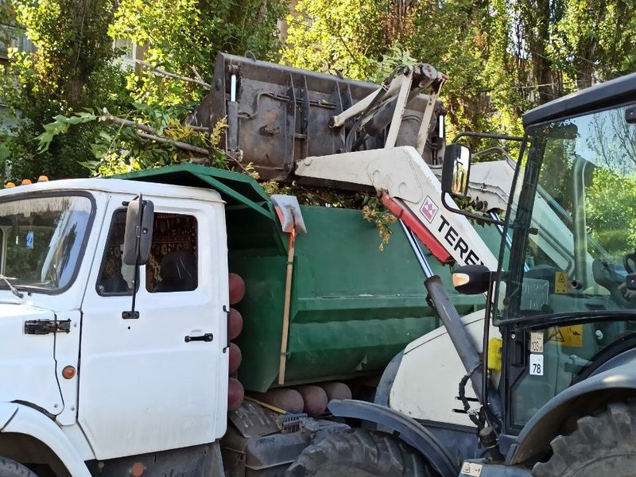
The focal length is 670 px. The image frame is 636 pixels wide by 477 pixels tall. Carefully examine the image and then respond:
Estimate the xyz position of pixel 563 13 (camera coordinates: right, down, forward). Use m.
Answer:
(5.17, -4.76, 14.23)

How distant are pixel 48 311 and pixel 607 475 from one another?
2.75m

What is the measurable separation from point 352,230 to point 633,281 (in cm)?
279

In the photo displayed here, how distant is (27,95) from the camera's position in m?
11.3

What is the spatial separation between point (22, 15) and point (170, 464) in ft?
30.6

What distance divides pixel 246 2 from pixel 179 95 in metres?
2.52

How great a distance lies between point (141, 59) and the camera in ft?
48.6

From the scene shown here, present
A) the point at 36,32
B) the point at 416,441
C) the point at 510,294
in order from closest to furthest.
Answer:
the point at 510,294 → the point at 416,441 → the point at 36,32

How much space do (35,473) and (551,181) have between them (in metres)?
2.87

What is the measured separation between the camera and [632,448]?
220cm

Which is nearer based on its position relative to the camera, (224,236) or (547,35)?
(224,236)

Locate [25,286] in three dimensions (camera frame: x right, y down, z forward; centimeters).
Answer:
(-169, 28, 388)

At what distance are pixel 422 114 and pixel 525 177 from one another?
3.44 metres

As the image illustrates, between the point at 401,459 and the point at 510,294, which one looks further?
the point at 401,459

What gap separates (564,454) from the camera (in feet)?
7.66

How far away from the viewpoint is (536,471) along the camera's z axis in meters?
2.42

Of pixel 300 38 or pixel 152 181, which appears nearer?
pixel 152 181

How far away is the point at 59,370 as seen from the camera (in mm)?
3506

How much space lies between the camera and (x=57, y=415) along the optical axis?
11.4 feet

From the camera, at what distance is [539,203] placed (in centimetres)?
294

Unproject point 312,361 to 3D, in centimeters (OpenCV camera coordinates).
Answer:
(-4, 88, 482)

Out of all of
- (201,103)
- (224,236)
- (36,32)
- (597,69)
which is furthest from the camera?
(597,69)

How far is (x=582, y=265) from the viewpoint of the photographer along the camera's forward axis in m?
2.75
